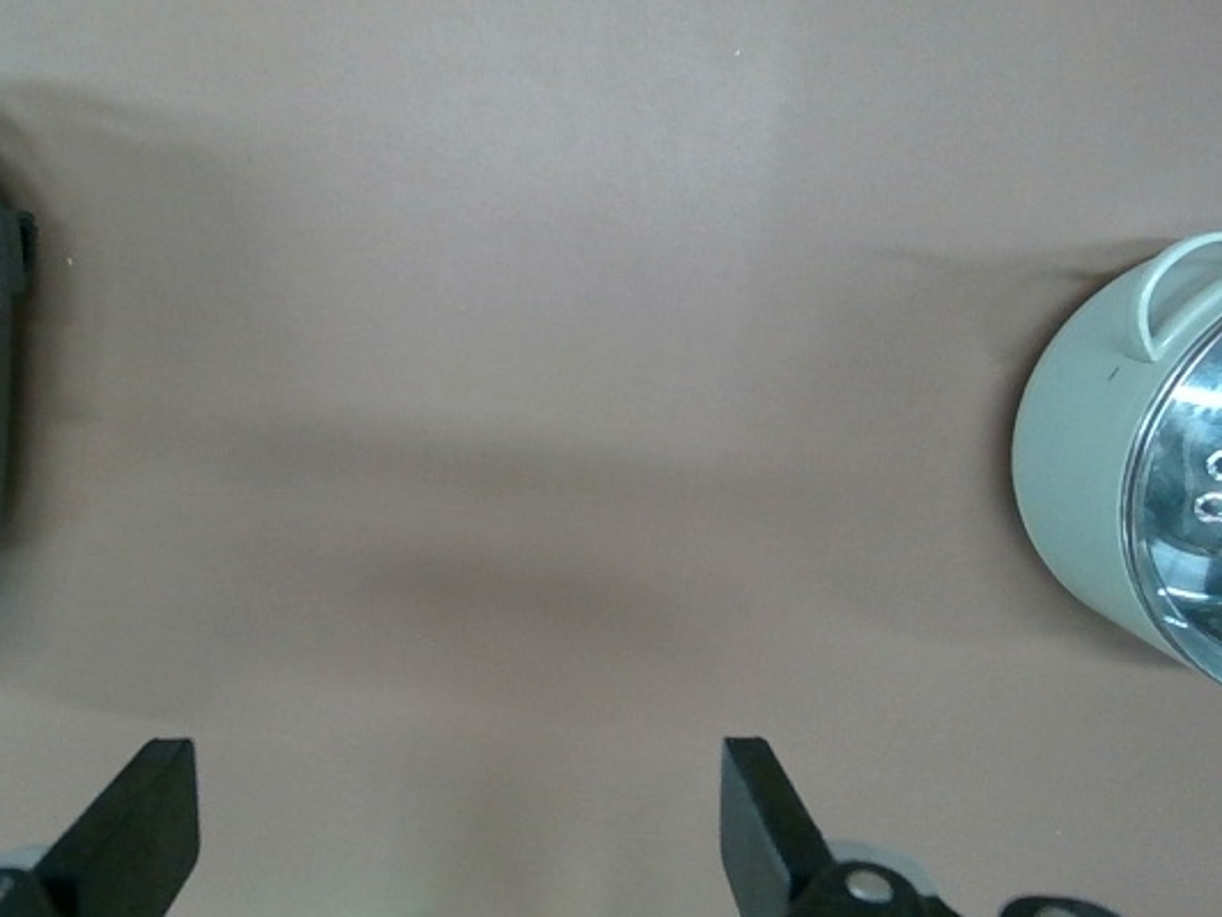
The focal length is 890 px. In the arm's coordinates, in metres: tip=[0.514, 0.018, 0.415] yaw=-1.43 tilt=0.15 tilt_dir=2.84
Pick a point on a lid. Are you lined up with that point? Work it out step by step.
Lid: pixel (1186, 479)
Spot straight below the gripper: (542, 375)
Offset right in the picture ≈ 0.325 m
Offset up in the picture ≈ -0.033 m
Picture right, in the arm's axes = (cos(yaw), sin(yaw)) = (cos(-1.43), sin(-1.43)) = (0.140, -0.990)
Picture up, in the arm's axes = (-sin(yaw), cos(yaw)) = (0.990, 0.140)
Move = offset right · picture right + offset up · picture up = 0.325 · (0.140, -0.990) + (-0.033) · (0.990, 0.140) = (0.013, -0.326) m
Goal = tip + move = (0.514, 0.018) + (0.013, -0.326) = (0.527, -0.308) m
Distance to move = √(0.013² + (-0.326)²) = 0.326 m
Lined up (within 0.02 m)? 0.326 ≥ 0.02, so no
